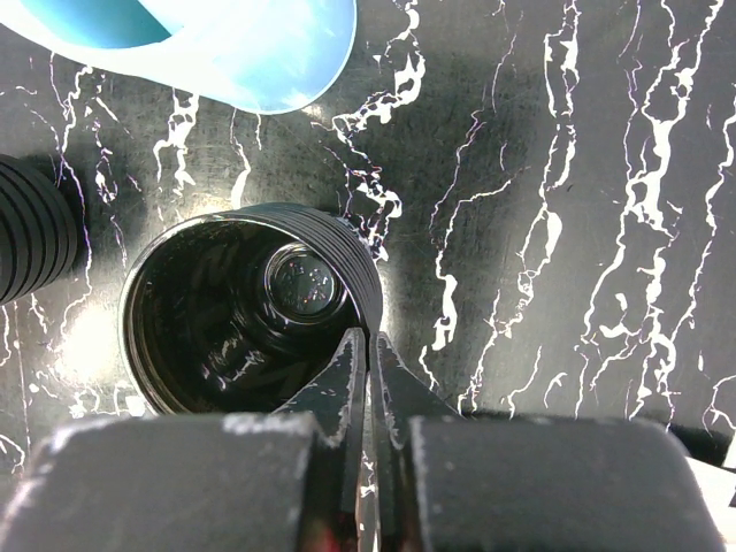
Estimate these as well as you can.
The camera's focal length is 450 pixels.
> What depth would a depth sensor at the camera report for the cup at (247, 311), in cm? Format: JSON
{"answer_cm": 21.8}
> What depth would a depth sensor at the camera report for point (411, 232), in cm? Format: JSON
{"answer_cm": 28.6}
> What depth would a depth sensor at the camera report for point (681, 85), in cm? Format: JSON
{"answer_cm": 25.3}
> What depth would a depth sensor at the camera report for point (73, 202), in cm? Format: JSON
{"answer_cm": 29.8}
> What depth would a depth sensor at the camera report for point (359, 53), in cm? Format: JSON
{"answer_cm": 26.1}
